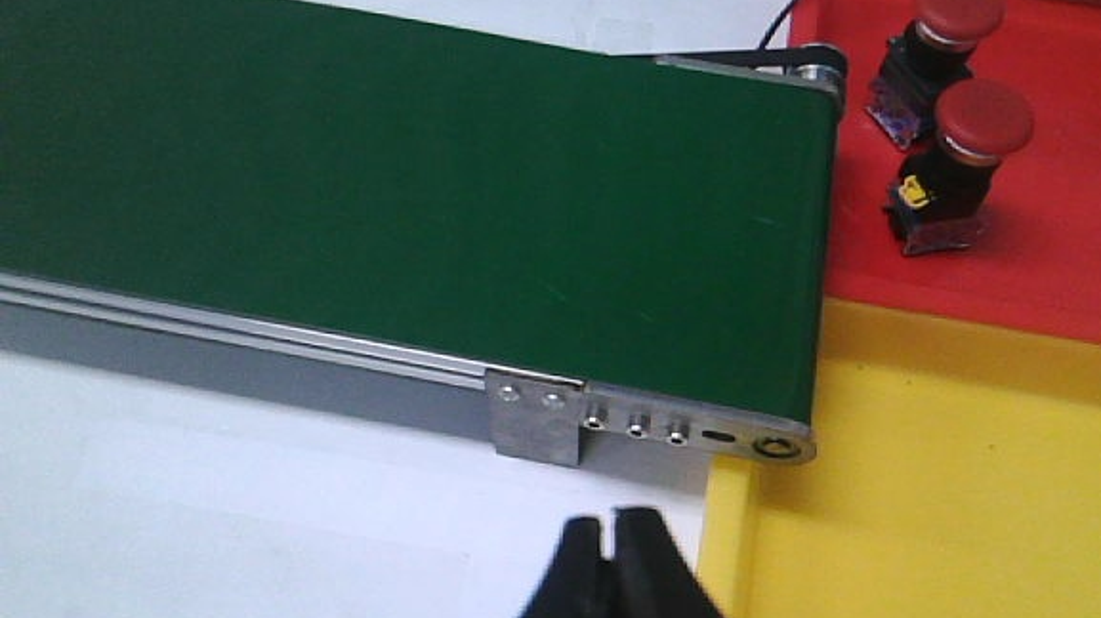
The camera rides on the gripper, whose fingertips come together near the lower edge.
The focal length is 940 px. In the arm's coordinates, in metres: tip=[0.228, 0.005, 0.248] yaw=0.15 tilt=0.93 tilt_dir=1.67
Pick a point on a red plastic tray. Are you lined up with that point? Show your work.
Red plastic tray: at (1100, 247)
Going straight down, the gripper lands: below the picture
Offset right in the picture ≈ 0.237 m
Offset up in the picture ≈ 0.231 m
Picture right, in the arm's axes = (cos(yaw), sin(yaw)) = (cos(0.15), sin(0.15)) = (0.989, 0.149)
Picture up, in the arm's axes = (-sin(yaw), cos(yaw)) = (-0.149, 0.989)
Move = offset right × picture right + offset up × picture up = 0.237 × (0.989, 0.149) + 0.231 × (-0.149, 0.989) = (0.200, 0.264) m
Goal = tip + move = (0.228, 0.005) + (0.200, 0.264) = (0.428, 0.269) m
Distance to move = √(0.200² + 0.264²) = 0.331 m
Lined up (within 0.02 m)? 0.331 ≥ 0.02, so no
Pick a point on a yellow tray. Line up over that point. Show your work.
Yellow tray: at (981, 586)
Going straight down, the gripper lands: below the picture
Offset right in the picture ≈ 0.149 m
Offset up in the picture ≈ 0.075 m
Picture right, in the arm's axes = (cos(yaw), sin(yaw)) = (cos(0.15), sin(0.15)) = (0.989, 0.149)
Picture up, in the arm's axes = (-sin(yaw), cos(yaw)) = (-0.149, 0.989)
Move = offset right × picture right + offset up × picture up = 0.149 × (0.989, 0.149) + 0.075 × (-0.149, 0.989) = (0.136, 0.096) m
Goal = tip + move = (0.228, 0.005) + (0.136, 0.096) = (0.364, 0.101) m
Distance to move = √(0.136² + 0.096²) = 0.166 m
Lined up before moving (within 0.02 m)? 0.166 ≥ 0.02, so no
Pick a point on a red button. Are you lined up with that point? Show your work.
Red button: at (960, 8)
Going straight down, the gripper lands: below the picture
Offset right in the picture ≈ 0.157 m
Offset up in the picture ≈ 0.296 m
Picture right, in the arm's axes = (cos(yaw), sin(yaw)) = (cos(0.15), sin(0.15)) = (0.989, 0.149)
Picture up, in the arm's axes = (-sin(yaw), cos(yaw)) = (-0.149, 0.989)
Move = offset right × picture right + offset up × picture up = 0.157 × (0.989, 0.149) + 0.296 × (-0.149, 0.989) = (0.111, 0.316) m
Goal = tip + move = (0.228, 0.005) + (0.111, 0.316) = (0.339, 0.321) m
Distance to move = √(0.111² + 0.316²) = 0.335 m
Lined up (within 0.02 m)? 0.335 ≥ 0.02, so no
